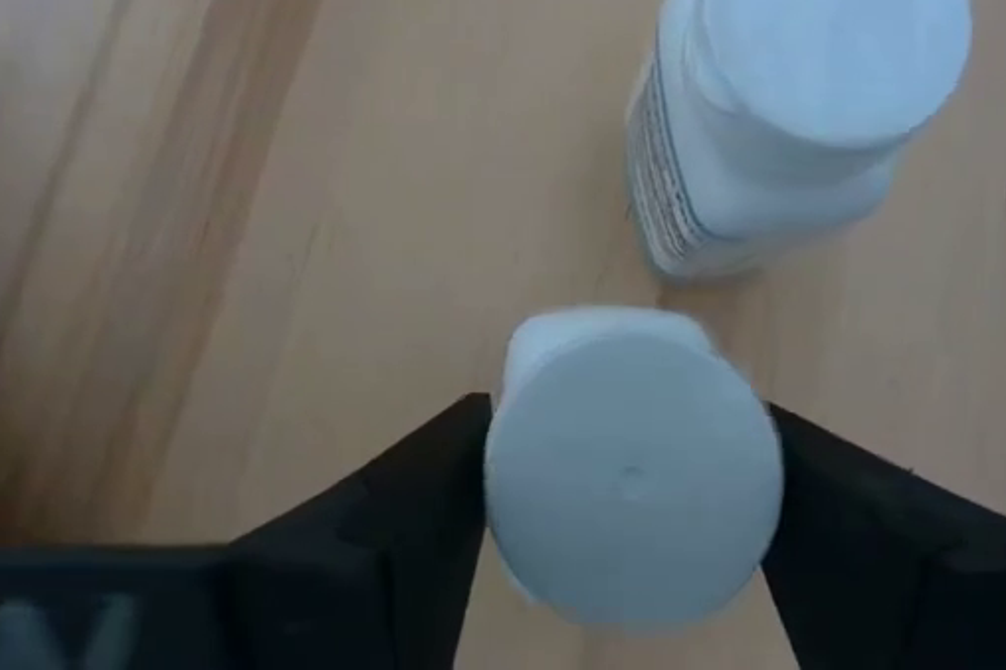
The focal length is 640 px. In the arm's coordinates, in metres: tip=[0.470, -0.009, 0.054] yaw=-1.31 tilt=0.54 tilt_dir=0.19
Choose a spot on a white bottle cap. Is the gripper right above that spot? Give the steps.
White bottle cap: at (632, 448)
Going straight down, the gripper lands at: (623, 431)
Gap right in the image ≈ -0.003 m
Gap up in the image ≈ -0.003 m
Image right, in the arm's axes = (cos(yaw), sin(yaw)) = (cos(-1.31), sin(-1.31)) = (0.258, -0.966)
Image up, in the arm's axes = (-sin(yaw), cos(yaw)) = (0.966, 0.258)
Move = gap right * image right + gap up * image up = -0.003 * (0.258, -0.966) + (-0.003) * (0.966, 0.258) = (-0.004, 0.002) m
New position = tip + move = (0.470, -0.009) + (-0.004, 0.002) = (0.466, -0.007) m
Distance to move = sqrt((-0.004)^2 + 0.002^2) = 0.004 m
Lined up (within 0.02 m)? 0.004 < 0.02, so yes
